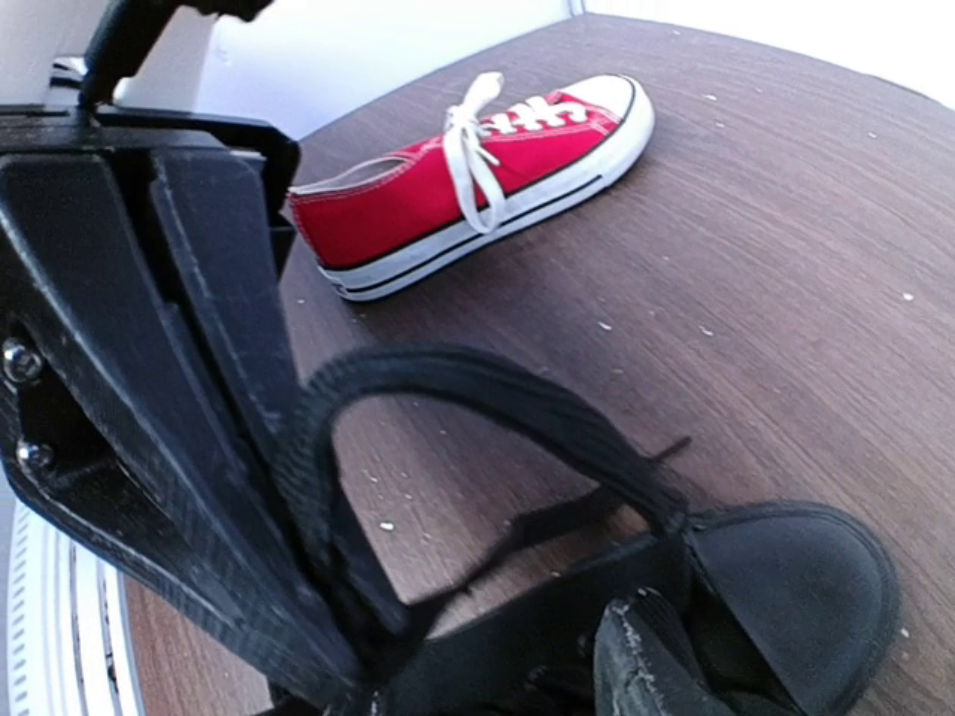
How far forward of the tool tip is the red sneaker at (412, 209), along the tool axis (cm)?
21.1cm
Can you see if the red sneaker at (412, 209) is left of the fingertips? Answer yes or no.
yes
